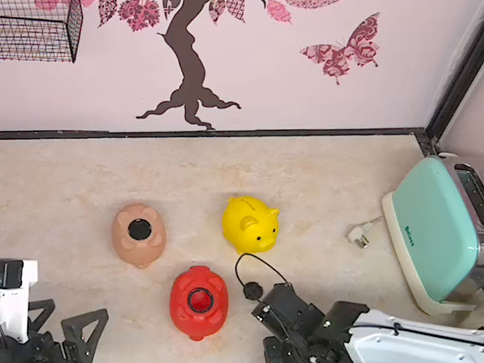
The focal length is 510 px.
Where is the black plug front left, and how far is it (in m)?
(139, 229), 0.951 m
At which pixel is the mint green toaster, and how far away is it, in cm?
(461, 227), 85.1 cm
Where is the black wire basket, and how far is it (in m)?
(23, 21), 0.827 m
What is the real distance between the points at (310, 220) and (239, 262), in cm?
35.8
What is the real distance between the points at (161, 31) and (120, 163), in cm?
31.0
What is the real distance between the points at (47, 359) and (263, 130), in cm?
84.5
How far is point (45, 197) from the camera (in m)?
1.121
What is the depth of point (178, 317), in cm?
84.4
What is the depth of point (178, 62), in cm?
115.0
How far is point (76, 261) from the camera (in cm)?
101.2
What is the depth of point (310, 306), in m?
0.703
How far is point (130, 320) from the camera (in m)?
0.933
